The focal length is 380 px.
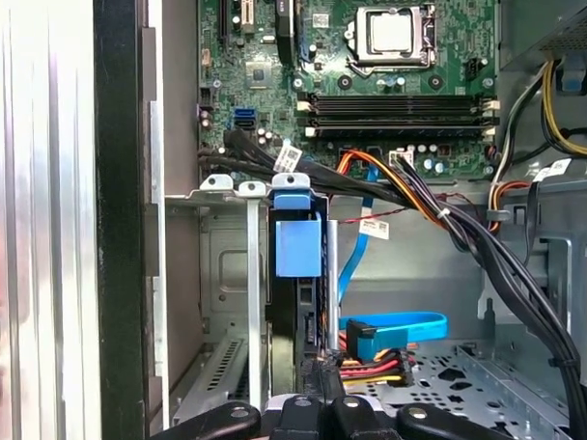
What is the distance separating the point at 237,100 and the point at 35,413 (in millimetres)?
329

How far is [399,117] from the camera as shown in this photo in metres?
0.312

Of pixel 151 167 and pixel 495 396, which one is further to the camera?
pixel 495 396

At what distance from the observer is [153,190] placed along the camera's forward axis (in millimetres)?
165

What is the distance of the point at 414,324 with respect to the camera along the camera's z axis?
0.530ft

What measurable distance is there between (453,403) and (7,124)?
0.417m

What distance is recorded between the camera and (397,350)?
18.4 cm

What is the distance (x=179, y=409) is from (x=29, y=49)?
331mm

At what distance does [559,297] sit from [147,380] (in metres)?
0.313

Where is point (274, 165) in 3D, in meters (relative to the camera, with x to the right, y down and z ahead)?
(-0.012, -0.035, 0.250)

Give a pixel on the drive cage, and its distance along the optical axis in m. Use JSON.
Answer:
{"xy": [219, 279], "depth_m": 0.328}

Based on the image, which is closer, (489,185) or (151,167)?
(151,167)

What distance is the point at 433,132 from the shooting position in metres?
0.296

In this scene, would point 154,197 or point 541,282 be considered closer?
point 154,197

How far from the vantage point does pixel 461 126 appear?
0.309 metres

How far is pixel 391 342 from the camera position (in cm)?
15.6

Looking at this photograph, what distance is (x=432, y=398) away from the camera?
0.816 ft

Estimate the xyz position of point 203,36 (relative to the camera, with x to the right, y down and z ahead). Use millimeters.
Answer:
(-74, -151, 314)
